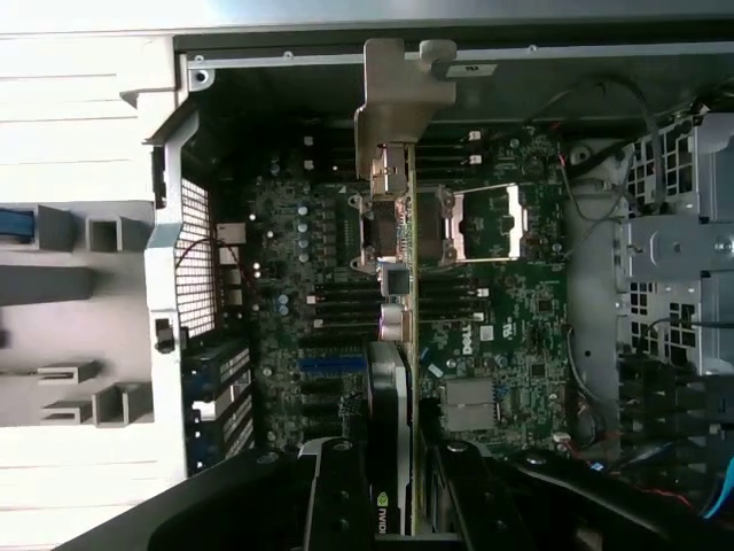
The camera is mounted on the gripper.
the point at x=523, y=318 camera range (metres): 0.41
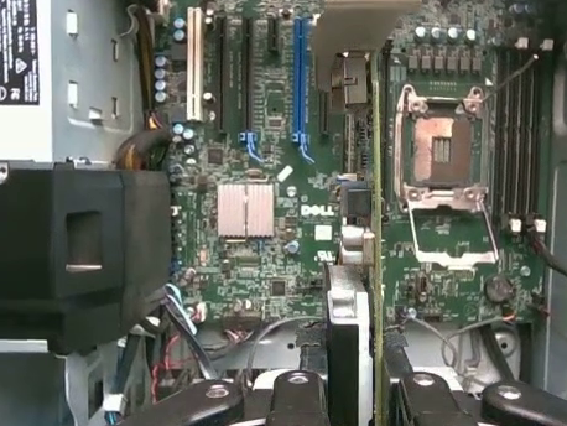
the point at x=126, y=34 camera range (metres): 0.35
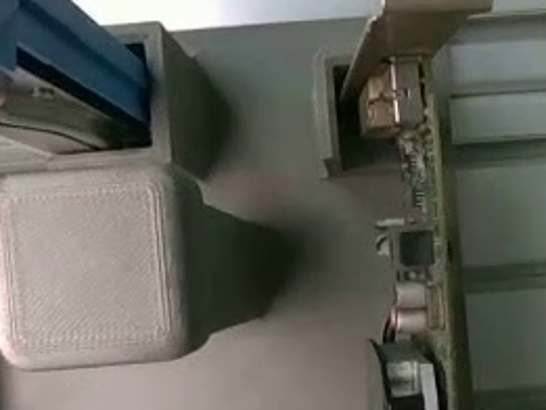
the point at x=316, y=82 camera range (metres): 0.23
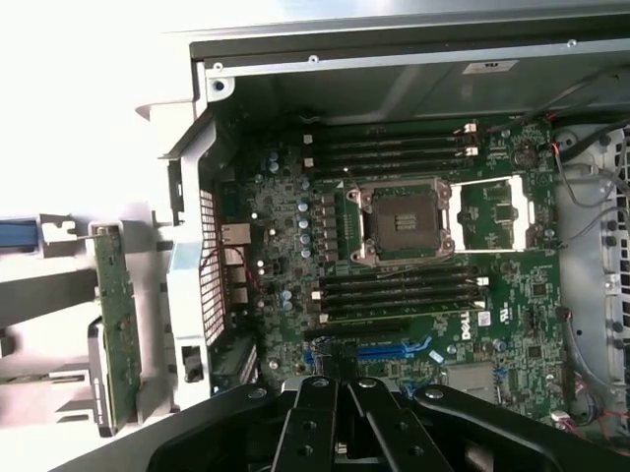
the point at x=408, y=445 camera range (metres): 0.08
